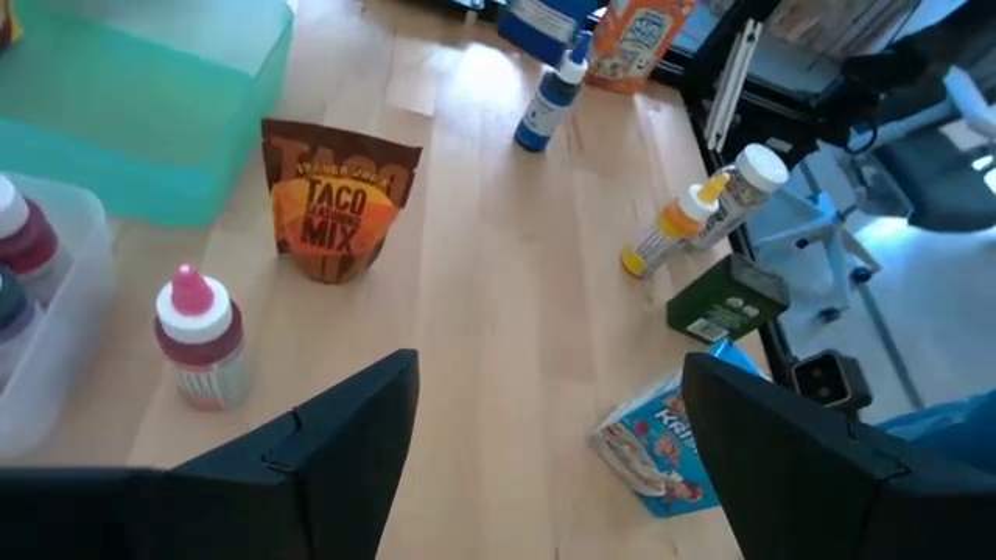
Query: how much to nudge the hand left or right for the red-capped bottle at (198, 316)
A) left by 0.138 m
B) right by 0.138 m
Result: A
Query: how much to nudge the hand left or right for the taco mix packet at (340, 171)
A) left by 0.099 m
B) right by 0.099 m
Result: A
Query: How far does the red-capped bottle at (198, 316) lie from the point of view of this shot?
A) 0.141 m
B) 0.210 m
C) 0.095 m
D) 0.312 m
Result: B
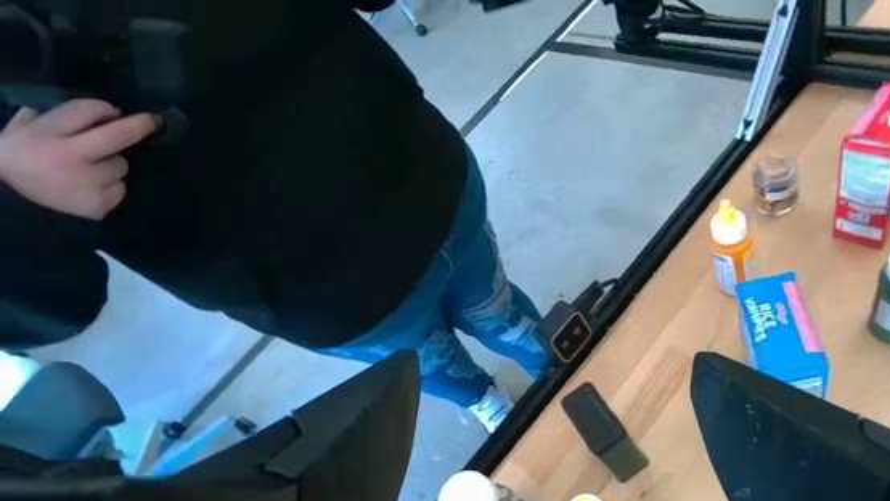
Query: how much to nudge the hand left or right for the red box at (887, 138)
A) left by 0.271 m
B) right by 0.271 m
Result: B
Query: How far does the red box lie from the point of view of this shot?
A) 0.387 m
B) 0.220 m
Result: A
